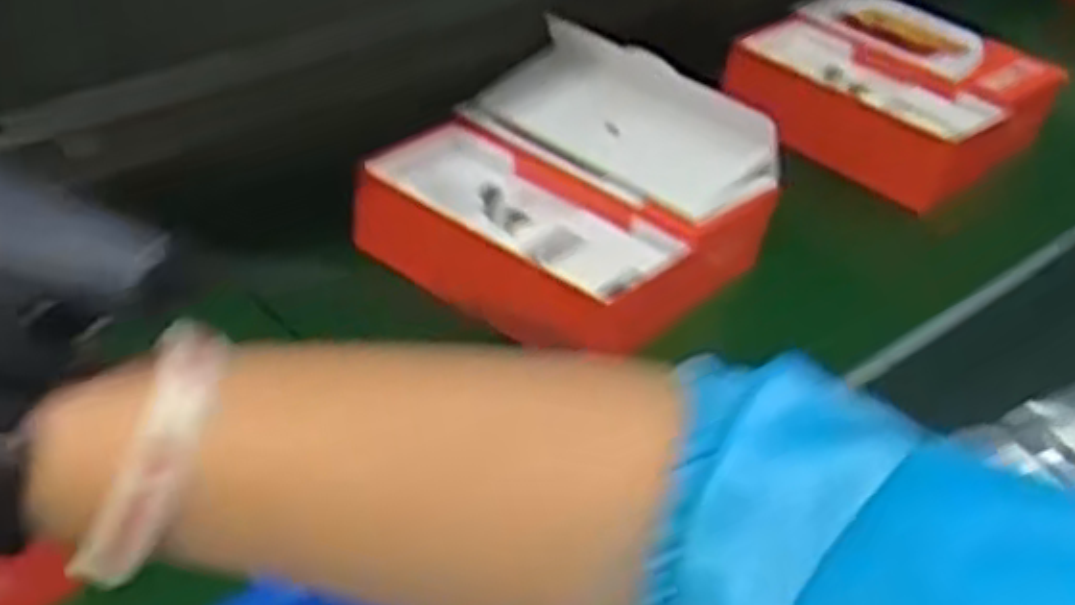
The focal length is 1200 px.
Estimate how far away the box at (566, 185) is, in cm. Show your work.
Endpoints: (355, 243), (777, 135)
Physical size ≈ 25.1 cm
Apparent size = √((777 - 355)² + (243 - 135)²) = 436 px
Distance = focal length × physical size / apparent size = 1200 × 25.1 / 436 = 69.1 cm
